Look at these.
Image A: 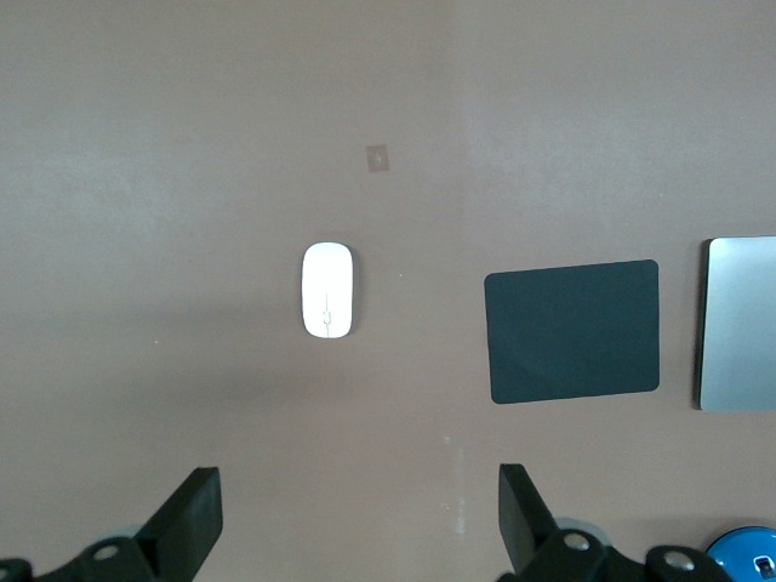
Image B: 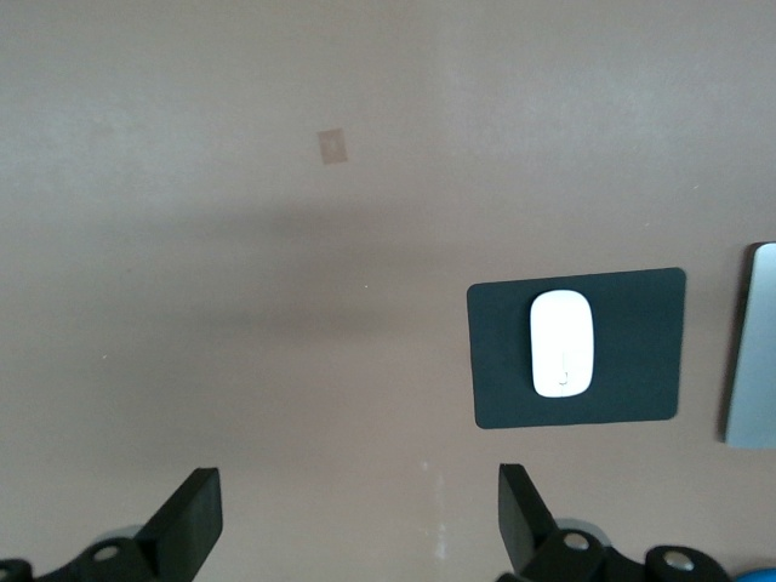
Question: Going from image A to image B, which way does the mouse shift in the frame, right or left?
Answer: Right

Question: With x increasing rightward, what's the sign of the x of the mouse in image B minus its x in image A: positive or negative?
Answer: Positive

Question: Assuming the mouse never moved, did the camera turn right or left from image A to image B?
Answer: Left

